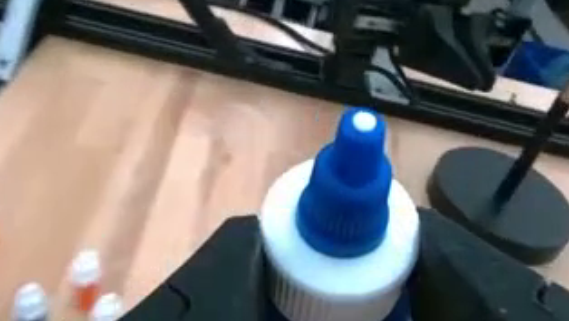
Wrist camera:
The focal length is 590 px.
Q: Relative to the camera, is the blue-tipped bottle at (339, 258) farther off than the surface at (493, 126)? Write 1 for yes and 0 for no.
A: 0
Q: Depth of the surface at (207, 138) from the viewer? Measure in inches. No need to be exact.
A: Roughly 24 inches from the viewpoint.
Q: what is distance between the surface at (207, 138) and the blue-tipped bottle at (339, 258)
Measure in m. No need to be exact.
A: The distance is about 0.52 metres.
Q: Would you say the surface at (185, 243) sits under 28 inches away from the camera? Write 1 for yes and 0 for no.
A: 1
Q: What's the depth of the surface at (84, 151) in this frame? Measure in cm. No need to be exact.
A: It's about 55 centimetres away.
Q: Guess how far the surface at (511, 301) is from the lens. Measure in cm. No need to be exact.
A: Roughly 7 centimetres.
